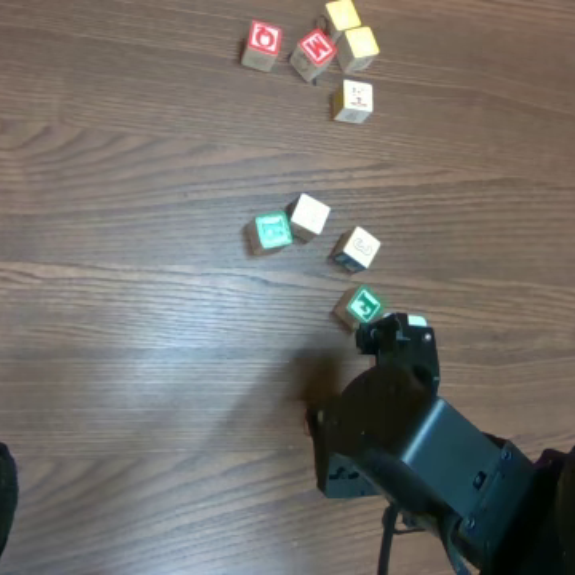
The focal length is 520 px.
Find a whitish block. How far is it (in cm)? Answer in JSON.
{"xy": [353, 98], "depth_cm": 50.6}
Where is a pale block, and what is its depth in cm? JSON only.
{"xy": [307, 210], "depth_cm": 47.5}
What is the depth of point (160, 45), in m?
0.49
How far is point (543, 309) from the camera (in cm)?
57.7
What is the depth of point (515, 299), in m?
0.57
